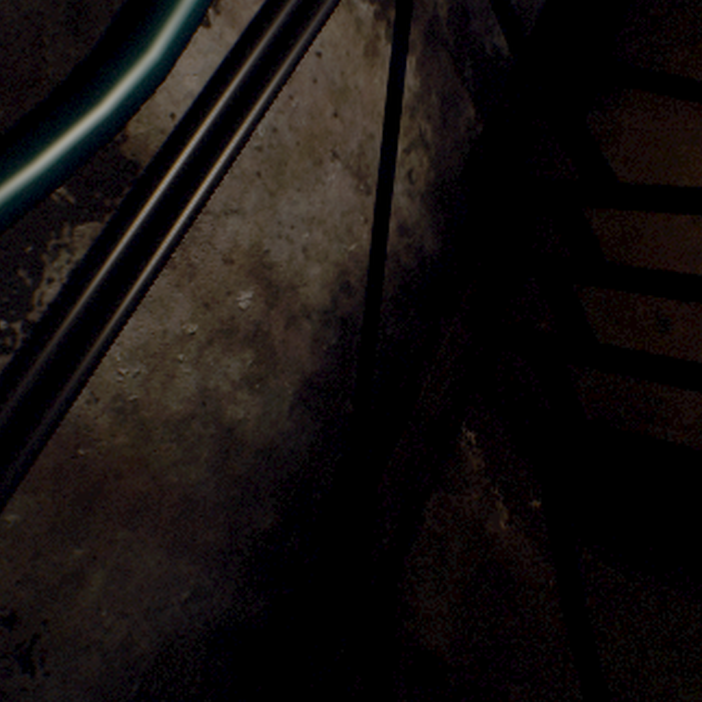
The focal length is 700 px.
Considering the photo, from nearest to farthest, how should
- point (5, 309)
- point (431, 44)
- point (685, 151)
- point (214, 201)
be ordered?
point (5, 309)
point (214, 201)
point (685, 151)
point (431, 44)

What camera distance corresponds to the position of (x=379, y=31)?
232 cm

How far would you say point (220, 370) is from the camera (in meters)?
2.13

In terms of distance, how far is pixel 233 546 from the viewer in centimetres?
234

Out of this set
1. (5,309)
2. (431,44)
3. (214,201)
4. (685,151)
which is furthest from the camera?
(431,44)

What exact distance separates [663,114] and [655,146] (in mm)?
164

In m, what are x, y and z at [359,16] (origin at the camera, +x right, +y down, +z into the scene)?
(0.03, -1.13, 2.23)

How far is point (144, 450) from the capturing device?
1990 mm

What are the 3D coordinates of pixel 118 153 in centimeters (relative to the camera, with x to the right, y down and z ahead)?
(-57, -49, 171)

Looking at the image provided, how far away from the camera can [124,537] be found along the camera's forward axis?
6.59 ft

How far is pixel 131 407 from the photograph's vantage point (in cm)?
192

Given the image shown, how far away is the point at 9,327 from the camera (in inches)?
63.9

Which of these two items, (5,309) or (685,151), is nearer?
(5,309)

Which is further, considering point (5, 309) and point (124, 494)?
point (124, 494)

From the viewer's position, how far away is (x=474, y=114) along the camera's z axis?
2.89 meters

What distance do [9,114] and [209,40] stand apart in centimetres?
58

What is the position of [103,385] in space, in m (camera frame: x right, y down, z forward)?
(-0.63, 0.08, 1.84)

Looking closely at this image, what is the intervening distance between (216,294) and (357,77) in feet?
2.97

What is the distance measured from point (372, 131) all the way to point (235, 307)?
32.6 inches

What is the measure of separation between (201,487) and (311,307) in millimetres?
668

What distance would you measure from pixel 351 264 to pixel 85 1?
1207mm

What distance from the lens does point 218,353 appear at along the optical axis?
2108mm
